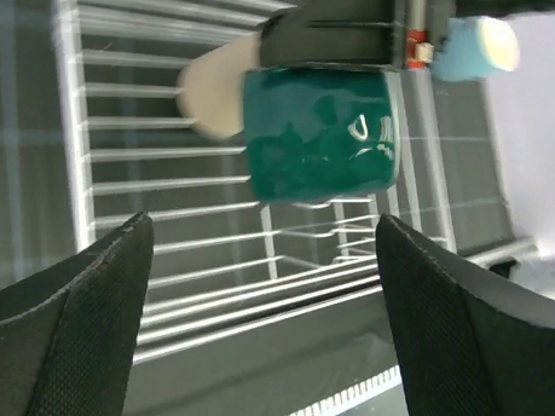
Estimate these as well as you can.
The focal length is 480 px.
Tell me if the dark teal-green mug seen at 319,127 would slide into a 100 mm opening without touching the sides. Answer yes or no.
yes

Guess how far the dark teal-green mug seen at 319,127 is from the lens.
24.9 cm

